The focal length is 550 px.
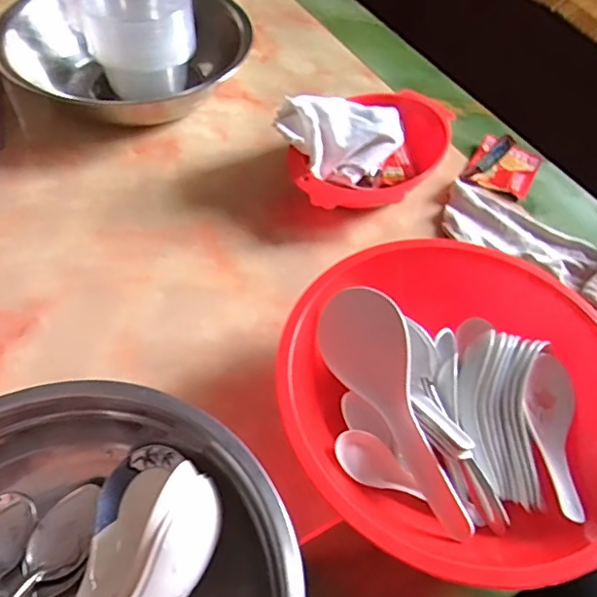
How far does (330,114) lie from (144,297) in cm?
26.1

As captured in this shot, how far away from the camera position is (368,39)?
805 millimetres

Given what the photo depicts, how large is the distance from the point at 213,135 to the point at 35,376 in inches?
13.09

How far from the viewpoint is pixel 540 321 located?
17.15 inches

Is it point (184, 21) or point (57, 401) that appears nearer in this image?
point (57, 401)

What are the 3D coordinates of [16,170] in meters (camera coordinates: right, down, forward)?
(-0.296, -0.134, 0.579)

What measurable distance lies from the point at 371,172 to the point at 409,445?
30.3 centimetres

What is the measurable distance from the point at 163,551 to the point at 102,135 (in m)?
0.474

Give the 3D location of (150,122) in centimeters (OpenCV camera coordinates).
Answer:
(-16.5, -19.5, 61.6)

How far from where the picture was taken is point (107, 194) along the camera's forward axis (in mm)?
562

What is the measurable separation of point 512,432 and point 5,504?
346mm

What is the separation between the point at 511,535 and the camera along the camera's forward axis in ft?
1.196

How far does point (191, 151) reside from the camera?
610 millimetres

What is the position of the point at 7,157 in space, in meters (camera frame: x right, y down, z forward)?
(-0.310, -0.151, 0.590)

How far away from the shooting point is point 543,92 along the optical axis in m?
0.919

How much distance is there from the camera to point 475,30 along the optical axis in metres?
1.124

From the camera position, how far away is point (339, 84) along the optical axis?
2.372 ft

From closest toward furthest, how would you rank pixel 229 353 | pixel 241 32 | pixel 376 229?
pixel 229 353 → pixel 376 229 → pixel 241 32

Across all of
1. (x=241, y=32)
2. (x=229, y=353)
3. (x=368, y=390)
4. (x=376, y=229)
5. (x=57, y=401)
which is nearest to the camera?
(x=57, y=401)

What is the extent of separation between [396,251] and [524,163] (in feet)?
0.849

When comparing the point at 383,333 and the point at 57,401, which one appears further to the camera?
the point at 383,333

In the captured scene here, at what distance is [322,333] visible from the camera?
419mm

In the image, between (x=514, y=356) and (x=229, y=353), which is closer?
(x=514, y=356)
